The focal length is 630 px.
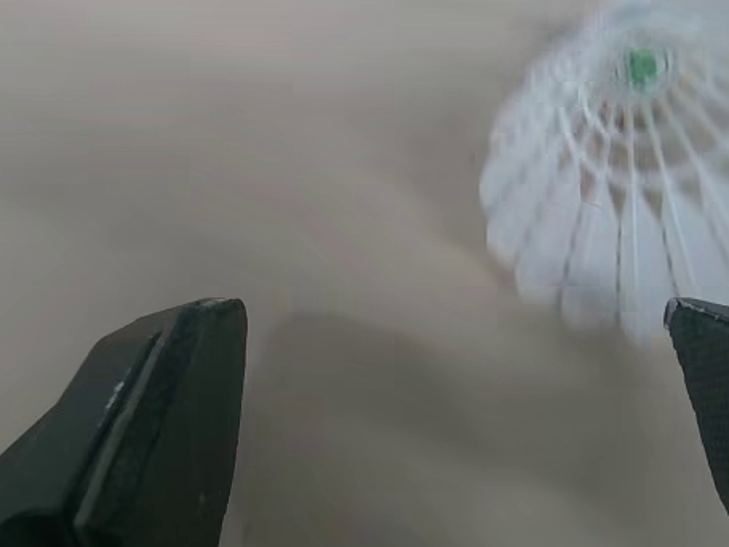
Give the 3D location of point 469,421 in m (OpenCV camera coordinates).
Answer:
(0.017, 0.024, 0.100)

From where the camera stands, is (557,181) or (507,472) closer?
(507,472)

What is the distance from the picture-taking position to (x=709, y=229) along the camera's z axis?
0.113 m

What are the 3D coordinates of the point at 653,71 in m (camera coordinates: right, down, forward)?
(0.063, -0.044, 0.131)

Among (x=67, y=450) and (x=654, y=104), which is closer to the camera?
(x=67, y=450)

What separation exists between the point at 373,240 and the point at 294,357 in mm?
27

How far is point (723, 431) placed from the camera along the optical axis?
0.082 m

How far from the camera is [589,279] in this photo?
114 mm

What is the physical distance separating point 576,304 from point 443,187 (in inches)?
1.37

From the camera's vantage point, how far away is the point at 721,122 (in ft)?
0.401

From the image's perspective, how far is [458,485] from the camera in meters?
0.092

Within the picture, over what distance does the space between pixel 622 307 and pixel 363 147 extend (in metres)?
0.061

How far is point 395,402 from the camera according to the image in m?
0.102

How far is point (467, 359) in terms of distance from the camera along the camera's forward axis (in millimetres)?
107

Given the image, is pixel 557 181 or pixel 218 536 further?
pixel 557 181

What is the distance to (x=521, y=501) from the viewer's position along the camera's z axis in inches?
3.51

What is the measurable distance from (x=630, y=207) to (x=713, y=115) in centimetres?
2.9

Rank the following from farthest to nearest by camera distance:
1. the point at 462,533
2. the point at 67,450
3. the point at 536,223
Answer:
the point at 536,223 > the point at 462,533 > the point at 67,450

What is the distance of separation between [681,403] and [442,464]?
0.137ft

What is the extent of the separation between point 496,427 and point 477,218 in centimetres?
4.3

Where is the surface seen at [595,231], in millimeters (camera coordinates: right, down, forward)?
(44, -8, 117)

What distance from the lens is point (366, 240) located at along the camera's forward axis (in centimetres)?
11.8

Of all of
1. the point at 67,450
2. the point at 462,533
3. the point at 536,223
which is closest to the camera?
the point at 67,450
